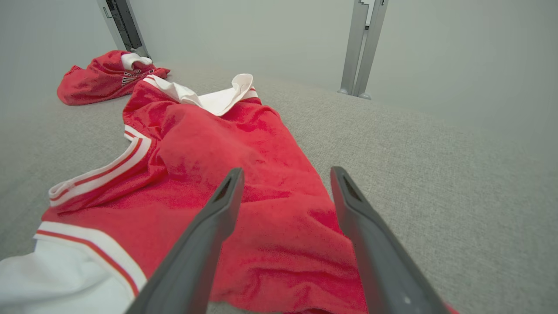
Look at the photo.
sensor-to-spot at (96, 48) distance: 73 centimeters.
camera distance the spot at (483, 44) minus the crumpled red-and-white jersey located at (196, 144): 27 centimeters.
camera-to-spot at (128, 160) distance: 20 centimeters.
distance camera to the spot at (221, 144): 18 centimeters.
nearer to lens (the spot at (480, 77) / the spot at (126, 23)): The spot at (480, 77).
